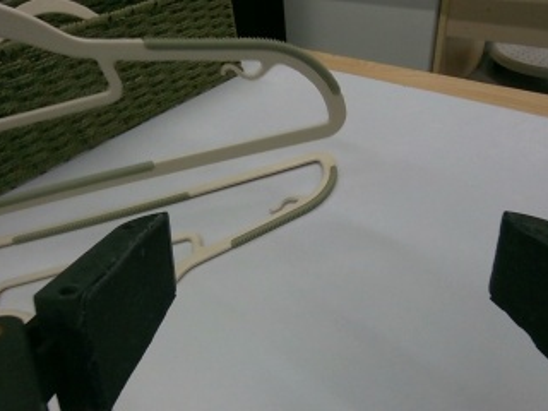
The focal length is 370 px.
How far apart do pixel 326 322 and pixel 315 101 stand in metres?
0.29

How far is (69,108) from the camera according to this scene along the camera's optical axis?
38.8cm

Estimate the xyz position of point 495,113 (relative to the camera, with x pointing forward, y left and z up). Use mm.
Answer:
(369, -230, 95)

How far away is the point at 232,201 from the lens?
32.5 cm

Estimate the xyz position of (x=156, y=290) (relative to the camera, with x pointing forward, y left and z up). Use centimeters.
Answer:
(8.4, 2.6, -1.9)

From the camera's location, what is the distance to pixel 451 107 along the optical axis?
1.285 feet

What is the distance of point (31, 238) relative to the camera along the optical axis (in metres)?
0.32

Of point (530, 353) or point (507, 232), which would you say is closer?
point (507, 232)

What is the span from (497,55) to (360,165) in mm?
1687

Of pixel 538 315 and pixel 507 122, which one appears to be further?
pixel 507 122

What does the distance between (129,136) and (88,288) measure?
41.6 centimetres

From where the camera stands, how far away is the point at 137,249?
0.08 meters

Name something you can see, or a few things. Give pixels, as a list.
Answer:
- raised hanger (228, 47)
- flat hanger (298, 211)

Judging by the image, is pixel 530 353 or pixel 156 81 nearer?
pixel 530 353

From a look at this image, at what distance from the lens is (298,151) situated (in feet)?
1.21

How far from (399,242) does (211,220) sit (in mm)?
150

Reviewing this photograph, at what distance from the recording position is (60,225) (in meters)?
0.33

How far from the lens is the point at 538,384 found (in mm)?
178
